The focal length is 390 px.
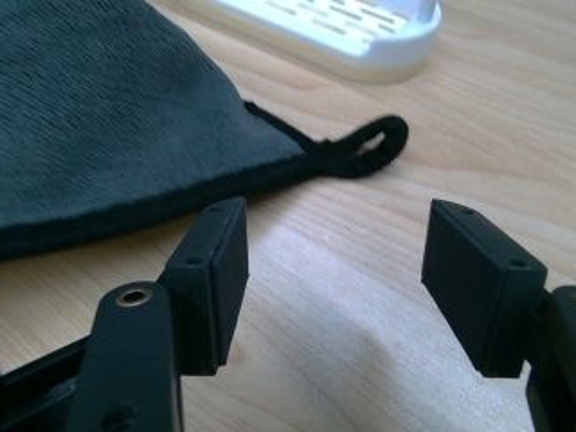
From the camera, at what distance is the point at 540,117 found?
0.617ft

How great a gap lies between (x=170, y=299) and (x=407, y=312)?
0.09 metres

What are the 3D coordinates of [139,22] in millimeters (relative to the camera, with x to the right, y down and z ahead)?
(-50, -65, 133)

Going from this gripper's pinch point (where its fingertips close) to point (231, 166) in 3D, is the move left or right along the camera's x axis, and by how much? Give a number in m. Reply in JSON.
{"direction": "left", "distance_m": 0.035}

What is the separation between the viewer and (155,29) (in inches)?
5.38

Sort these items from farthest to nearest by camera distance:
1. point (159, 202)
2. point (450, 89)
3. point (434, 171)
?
point (450, 89), point (434, 171), point (159, 202)

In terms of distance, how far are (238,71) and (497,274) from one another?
0.17 meters

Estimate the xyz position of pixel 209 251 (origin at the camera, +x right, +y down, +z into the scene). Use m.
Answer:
(-0.015, 0.007, 0.076)

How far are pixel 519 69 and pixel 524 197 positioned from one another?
0.314ft

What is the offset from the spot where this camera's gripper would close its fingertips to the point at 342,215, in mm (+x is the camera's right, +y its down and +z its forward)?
(8, -7, 40)

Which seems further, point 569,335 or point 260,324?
point 260,324

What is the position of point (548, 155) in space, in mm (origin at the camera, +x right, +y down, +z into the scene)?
(120, -28, 173)

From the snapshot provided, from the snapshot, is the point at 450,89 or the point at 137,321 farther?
the point at 450,89

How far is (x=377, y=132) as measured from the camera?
170 mm

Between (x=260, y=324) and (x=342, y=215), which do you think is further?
(x=342, y=215)

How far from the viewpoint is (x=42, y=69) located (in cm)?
12.5

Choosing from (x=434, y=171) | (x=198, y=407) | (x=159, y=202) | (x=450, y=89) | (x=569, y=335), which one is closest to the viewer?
(x=569, y=335)

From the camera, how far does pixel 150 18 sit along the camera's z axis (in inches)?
5.31

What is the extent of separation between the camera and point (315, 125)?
181mm

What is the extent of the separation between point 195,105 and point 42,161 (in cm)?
5.5

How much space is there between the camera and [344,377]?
0.12 m

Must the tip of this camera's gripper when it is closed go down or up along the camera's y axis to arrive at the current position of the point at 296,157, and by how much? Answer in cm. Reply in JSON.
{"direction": "up", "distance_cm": 3.0}

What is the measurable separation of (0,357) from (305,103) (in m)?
0.15

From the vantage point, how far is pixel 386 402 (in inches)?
4.48

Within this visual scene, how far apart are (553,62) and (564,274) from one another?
14.5cm

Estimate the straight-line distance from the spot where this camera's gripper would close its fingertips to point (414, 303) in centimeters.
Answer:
4.2

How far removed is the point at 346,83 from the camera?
200 mm
